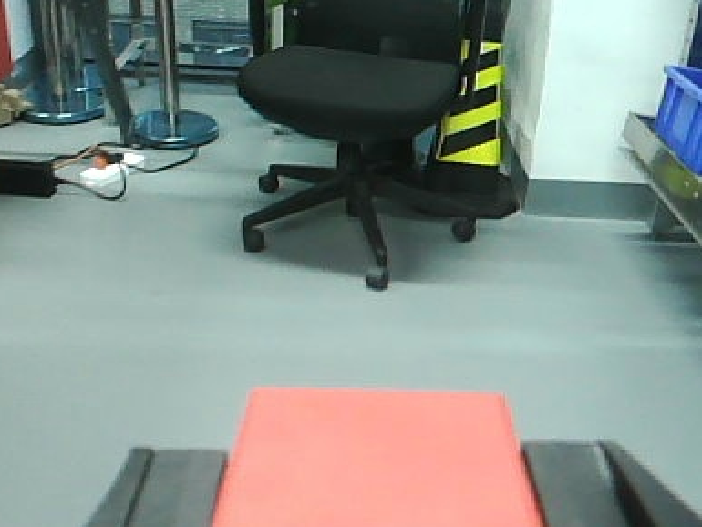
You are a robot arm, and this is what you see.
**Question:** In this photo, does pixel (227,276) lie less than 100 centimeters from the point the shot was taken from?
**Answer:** No.

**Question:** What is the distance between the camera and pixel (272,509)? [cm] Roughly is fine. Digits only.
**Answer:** 9

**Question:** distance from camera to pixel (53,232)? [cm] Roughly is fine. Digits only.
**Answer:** 241

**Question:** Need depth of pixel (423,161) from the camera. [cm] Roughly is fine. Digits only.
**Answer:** 282

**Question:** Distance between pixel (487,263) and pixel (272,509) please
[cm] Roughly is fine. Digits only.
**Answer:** 226

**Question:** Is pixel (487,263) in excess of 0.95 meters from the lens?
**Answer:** Yes.

